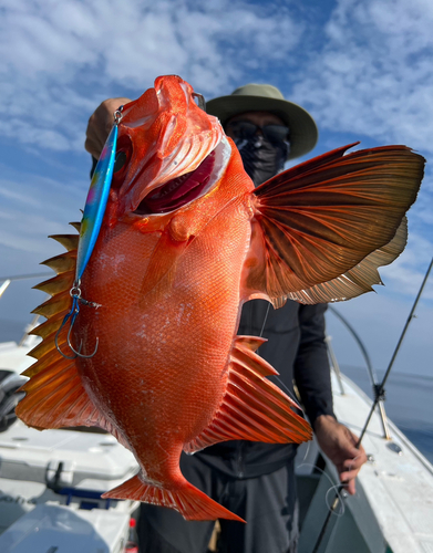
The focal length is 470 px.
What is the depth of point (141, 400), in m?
0.60
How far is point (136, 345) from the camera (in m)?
0.58
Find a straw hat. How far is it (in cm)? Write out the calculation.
Position in the image: (272, 105)
Endpoints: (209, 100), (317, 134)
Span in the image = √((317 - 209)² + (134 - 100)²) = 113 px
Real span ≈ 30.1 cm
Depth = focal length · real span / span in the image = 470 · 30.1 / 113 = 125.2 cm
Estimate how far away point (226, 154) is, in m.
0.61
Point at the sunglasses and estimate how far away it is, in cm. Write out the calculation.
Position in the image: (265, 129)
Endpoints: (227, 126), (288, 135)
Span in the image = √((288 - 227)² + (135 - 126)²) = 62 px
Real span ≈ 14.9 cm
Depth = focal length · real span / span in the image = 470 · 14.9 / 62 = 113.0 cm
